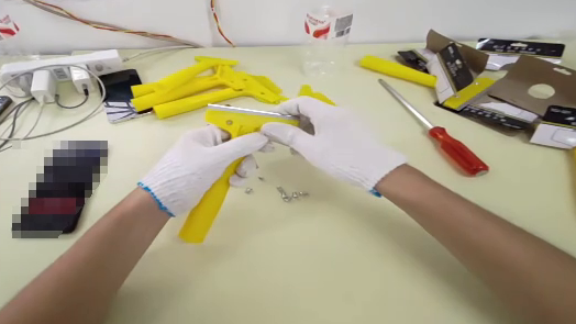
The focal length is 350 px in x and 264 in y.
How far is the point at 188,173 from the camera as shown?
313mm

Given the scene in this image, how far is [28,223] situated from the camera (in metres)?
0.389

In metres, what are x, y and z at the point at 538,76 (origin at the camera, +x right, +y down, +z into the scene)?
(0.376, -0.178, 0.584)

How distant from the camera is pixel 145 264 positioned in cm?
38.8

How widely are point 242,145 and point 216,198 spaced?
0.080 meters

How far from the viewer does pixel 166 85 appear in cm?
51.2

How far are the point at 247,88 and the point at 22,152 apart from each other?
36.4 centimetres

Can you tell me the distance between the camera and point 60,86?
54.5 centimetres

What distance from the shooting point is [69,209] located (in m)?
0.411

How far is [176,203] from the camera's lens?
1.075 ft

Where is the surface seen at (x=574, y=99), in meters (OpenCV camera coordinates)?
(0.406, -0.125, 0.569)

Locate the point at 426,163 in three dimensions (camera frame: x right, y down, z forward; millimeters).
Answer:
(170, -1, 487)

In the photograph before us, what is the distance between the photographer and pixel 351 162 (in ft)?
1.084

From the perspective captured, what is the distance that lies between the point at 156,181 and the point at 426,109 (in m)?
0.424

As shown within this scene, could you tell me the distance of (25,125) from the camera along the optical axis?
490 mm

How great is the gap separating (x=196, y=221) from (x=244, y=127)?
13.6 cm
